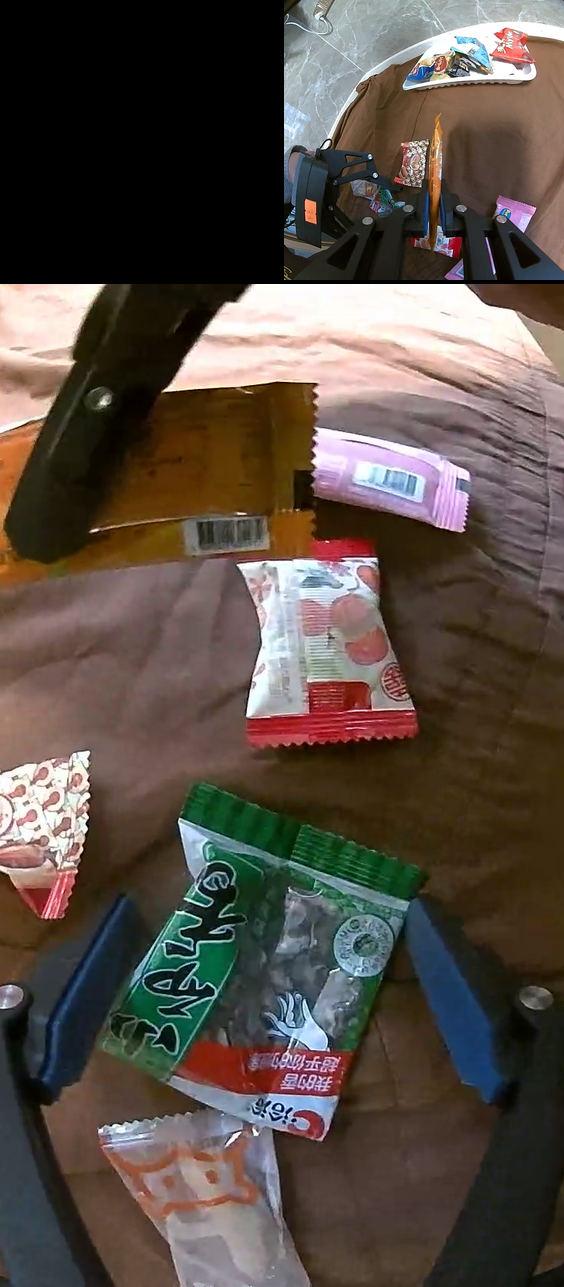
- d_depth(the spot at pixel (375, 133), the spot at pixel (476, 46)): 15.2 cm
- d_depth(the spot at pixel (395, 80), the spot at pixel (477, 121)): 22.7 cm
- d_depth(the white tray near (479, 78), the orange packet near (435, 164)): 8.9 cm
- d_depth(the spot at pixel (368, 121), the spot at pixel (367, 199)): 14.8 cm
